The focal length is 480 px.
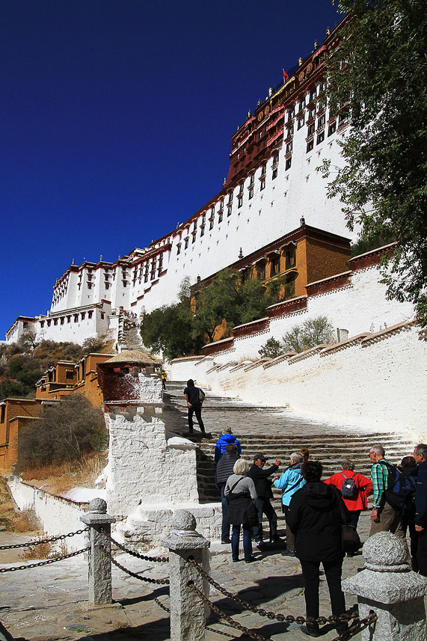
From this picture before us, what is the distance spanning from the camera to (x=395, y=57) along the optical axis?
28.0 ft

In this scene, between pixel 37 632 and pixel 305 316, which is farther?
pixel 305 316

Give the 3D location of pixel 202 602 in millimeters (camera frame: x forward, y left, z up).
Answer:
(3387, 79, -1994)

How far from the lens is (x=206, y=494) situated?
7660mm

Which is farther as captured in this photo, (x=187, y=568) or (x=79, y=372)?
(x=79, y=372)

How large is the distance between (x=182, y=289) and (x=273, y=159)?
46.8ft

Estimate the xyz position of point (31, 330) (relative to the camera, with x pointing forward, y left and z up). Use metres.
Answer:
(76.81, 29.27, -1.56)

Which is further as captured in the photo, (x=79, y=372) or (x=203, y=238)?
(x=203, y=238)

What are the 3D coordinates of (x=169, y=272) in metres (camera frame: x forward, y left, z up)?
(60.16, 5.54, 6.01)

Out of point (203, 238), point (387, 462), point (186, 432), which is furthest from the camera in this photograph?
point (203, 238)

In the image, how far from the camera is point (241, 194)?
4697 cm

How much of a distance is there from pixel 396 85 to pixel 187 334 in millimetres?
23301

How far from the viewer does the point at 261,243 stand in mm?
41781

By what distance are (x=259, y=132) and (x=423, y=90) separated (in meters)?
47.2

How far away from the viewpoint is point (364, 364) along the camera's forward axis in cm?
1395

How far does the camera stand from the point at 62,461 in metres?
11.2

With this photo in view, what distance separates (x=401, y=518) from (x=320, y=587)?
1118mm

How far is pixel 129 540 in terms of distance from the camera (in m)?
6.44

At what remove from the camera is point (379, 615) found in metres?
2.19

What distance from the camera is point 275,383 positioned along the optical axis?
17.8 m

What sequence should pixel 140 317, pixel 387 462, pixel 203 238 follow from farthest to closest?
pixel 140 317 > pixel 203 238 > pixel 387 462

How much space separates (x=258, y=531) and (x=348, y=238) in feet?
85.5

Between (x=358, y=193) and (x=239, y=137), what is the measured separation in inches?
2036
